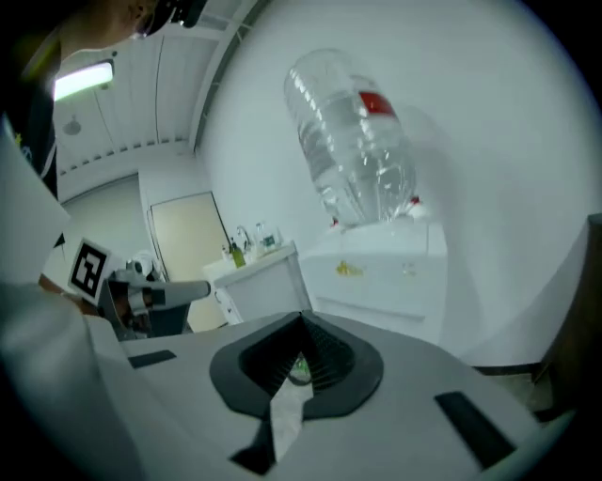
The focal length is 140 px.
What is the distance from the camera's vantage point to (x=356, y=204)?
0.970ft

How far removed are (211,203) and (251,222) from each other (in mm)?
1201

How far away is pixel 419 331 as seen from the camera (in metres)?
0.185

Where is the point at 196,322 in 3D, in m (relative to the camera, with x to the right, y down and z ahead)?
(-1.336, 1.059, 1.400)

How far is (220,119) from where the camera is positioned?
1163 millimetres

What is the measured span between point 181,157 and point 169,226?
124.9cm

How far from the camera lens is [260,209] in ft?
3.489

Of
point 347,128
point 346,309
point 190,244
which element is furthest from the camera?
point 190,244

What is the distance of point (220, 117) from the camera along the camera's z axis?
3.801 ft

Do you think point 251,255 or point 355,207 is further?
point 251,255

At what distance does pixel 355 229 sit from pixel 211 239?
2053 millimetres

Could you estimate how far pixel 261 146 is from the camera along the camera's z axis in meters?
0.846

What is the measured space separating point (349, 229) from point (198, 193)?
92.95 inches

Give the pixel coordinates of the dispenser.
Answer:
(375, 267)

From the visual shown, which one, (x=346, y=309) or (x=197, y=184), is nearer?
(x=346, y=309)

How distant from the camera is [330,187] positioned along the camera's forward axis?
1.050 ft

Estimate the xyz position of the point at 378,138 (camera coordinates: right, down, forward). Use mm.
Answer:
(149, -195, 221)

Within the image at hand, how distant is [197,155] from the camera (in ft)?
6.278
